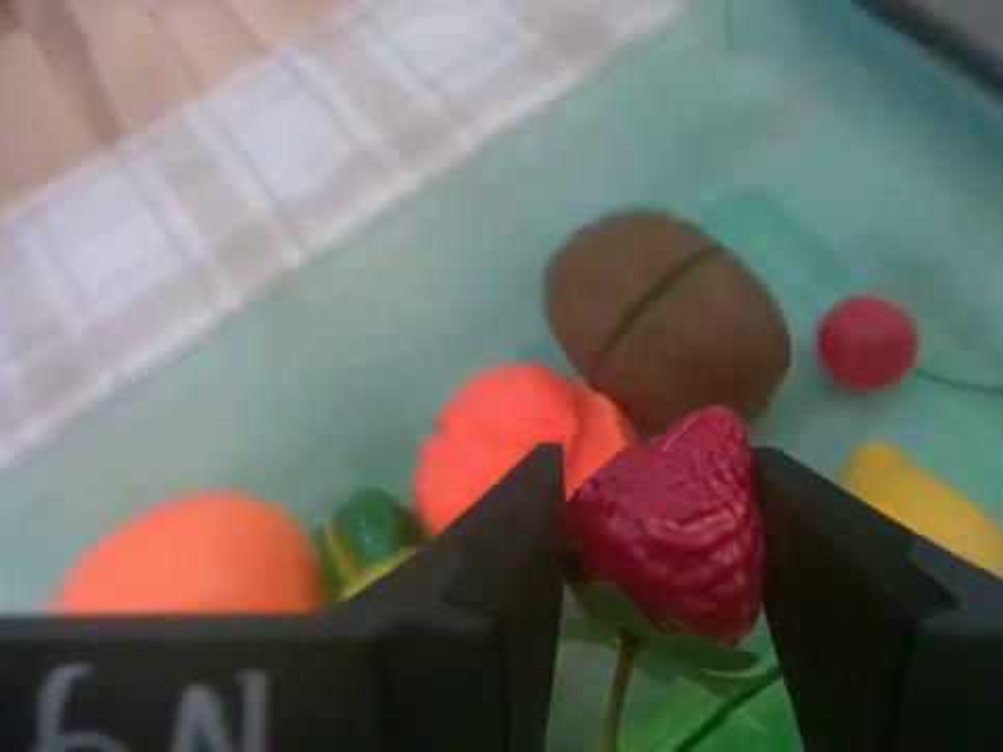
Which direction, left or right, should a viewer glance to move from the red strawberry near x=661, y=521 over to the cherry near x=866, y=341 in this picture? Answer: right
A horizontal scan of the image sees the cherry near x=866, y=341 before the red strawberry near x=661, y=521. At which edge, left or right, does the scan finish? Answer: left
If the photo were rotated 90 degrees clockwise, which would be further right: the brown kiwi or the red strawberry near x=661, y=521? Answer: the brown kiwi
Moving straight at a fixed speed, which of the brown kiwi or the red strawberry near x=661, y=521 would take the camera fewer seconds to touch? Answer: the red strawberry
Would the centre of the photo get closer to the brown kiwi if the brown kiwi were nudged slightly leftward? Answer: yes
